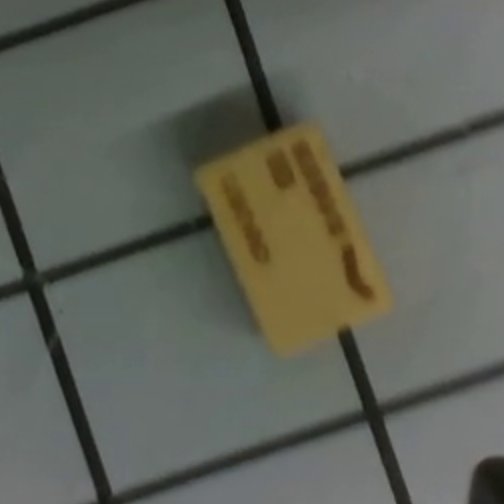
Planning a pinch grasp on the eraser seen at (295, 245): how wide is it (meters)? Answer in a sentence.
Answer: The real width of the eraser seen at (295, 245) is roughly 0.023 meters.
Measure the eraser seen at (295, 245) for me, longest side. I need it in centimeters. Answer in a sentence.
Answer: Lengthwise, the eraser seen at (295, 245) comes in at around 3.6 centimeters.
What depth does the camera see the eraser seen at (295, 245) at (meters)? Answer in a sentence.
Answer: In camera coordinates, the eraser seen at (295, 245) has a depth of 0.205 meters.
